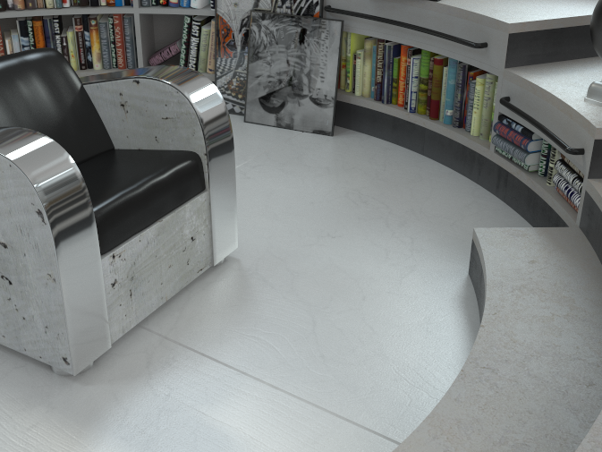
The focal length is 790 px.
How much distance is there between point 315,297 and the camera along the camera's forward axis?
256 cm

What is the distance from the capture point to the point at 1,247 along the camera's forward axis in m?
2.07

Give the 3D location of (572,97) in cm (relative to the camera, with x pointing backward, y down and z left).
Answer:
(-274, -44, -93)

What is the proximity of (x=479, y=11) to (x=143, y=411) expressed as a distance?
205 cm

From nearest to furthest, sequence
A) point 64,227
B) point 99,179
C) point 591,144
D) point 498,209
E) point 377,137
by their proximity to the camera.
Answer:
point 64,227, point 99,179, point 591,144, point 498,209, point 377,137

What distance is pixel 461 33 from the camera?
3.22 meters

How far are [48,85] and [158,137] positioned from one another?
392 millimetres

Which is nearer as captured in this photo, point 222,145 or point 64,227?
point 64,227

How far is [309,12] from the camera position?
3736 mm

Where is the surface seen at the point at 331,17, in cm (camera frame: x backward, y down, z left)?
(-373, -99, -14)

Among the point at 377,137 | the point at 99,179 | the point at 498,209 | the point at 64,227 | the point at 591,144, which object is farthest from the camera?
the point at 377,137

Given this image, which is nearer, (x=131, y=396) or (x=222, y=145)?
(x=131, y=396)

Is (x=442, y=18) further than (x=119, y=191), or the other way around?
(x=442, y=18)

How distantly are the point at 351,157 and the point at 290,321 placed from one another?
1.34m

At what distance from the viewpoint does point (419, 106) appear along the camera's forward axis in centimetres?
358

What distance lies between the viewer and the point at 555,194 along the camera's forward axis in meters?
2.85

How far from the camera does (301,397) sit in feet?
6.98

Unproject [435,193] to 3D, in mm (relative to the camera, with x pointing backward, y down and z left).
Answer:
(-3259, -133, -548)

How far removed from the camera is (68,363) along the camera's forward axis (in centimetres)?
213

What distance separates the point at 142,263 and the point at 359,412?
0.75m

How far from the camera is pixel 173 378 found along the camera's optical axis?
7.19 ft

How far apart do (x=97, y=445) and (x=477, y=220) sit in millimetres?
1694

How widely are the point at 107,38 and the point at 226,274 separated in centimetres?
202
